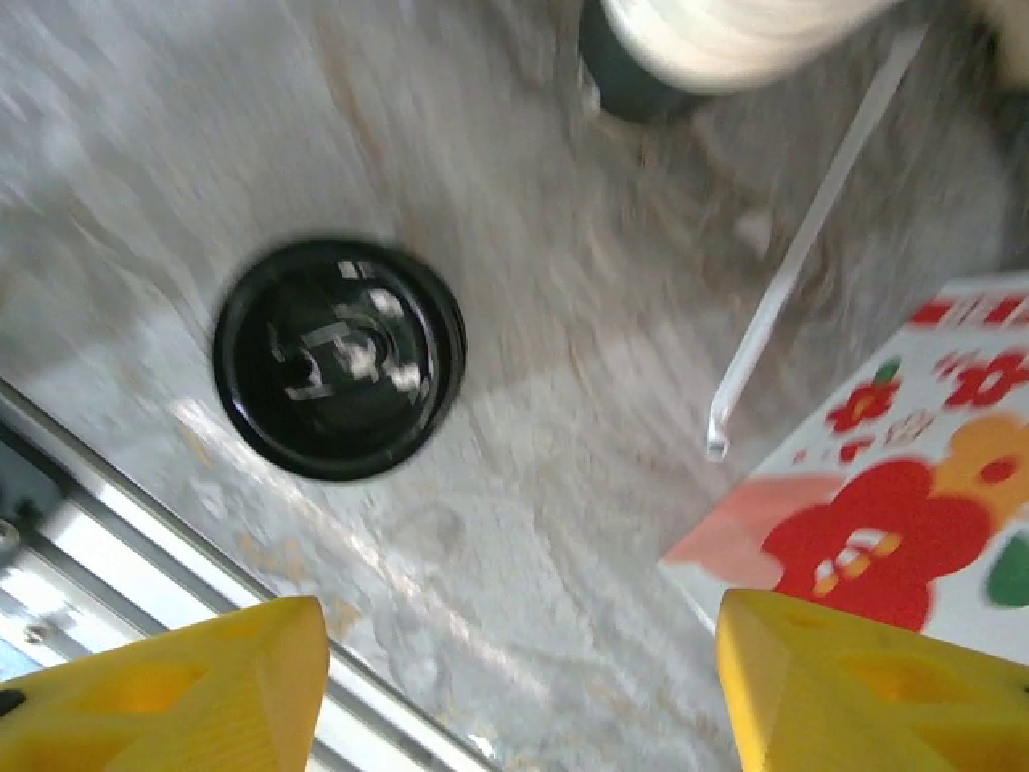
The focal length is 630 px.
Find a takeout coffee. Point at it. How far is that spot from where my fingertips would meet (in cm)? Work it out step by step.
Where the fingertips would meet: pixel (523, 624), depth: about 9.3 cm
Takeout coffee: pixel (338, 357), depth: about 24.0 cm
Ahead = object depth - fingertip depth = 24.0 - 9.3 = 14.7 cm
Right of the fingertips: about -6.9 cm
Down from the fingertips: about -4.6 cm
Straight-line distance = sqrt(ahead^2 + right^2 + down^2) = sqrt(14.7^2 + (-6.9)^2 + (-4.6)^2) = 16.9 cm
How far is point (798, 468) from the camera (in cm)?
29.5
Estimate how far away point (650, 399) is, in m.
0.313
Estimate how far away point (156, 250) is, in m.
0.284
